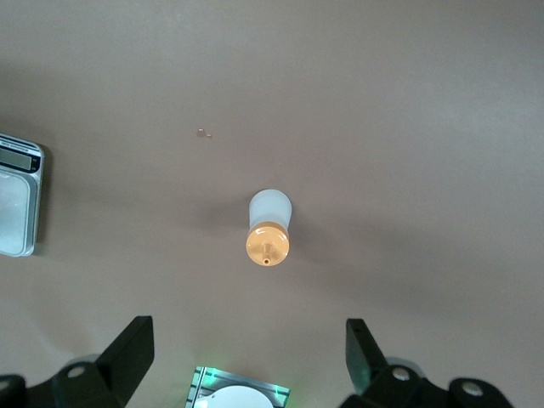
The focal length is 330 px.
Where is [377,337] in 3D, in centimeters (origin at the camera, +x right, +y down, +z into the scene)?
(19.7, 25.2, 62.1)

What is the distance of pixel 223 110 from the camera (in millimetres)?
515

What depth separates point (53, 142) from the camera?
53.6 cm

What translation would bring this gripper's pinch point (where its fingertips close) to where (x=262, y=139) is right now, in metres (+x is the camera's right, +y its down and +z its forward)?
(-0.008, -0.164, 0.362)

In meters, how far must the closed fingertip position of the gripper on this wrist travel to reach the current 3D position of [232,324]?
0.49

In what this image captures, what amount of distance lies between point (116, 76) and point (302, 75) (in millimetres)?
287

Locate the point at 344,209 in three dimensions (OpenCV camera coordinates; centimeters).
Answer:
(11.8, 0.7, 55.4)

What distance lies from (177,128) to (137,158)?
8.5cm

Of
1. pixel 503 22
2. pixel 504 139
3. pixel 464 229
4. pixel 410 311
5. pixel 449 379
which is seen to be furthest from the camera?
pixel 449 379

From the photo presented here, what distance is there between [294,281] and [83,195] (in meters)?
0.40

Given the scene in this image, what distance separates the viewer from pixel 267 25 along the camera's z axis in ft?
1.57

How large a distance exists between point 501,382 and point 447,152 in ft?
1.57

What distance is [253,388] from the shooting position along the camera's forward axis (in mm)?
657

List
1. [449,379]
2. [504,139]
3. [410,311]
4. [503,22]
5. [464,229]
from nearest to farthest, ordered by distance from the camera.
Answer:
[503,22] < [504,139] < [464,229] < [410,311] < [449,379]

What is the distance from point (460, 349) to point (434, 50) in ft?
1.76

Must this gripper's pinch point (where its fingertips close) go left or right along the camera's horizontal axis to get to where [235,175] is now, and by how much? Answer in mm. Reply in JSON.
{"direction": "left", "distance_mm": 52}

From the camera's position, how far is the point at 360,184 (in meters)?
0.54

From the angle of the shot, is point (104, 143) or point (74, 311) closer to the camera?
point (104, 143)

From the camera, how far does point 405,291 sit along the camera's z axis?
23.35 inches

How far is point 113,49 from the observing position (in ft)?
1.62

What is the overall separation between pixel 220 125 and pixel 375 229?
31.1cm

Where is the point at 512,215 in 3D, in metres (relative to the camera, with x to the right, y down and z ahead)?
(0.401, 0.017, 0.548)

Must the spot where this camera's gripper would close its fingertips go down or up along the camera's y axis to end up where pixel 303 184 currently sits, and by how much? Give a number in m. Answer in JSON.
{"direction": "up", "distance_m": 0.095}

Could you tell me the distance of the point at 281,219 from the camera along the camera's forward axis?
17.87 inches

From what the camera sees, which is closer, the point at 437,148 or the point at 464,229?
the point at 437,148

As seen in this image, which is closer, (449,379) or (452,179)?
(452,179)

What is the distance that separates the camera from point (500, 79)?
491 millimetres
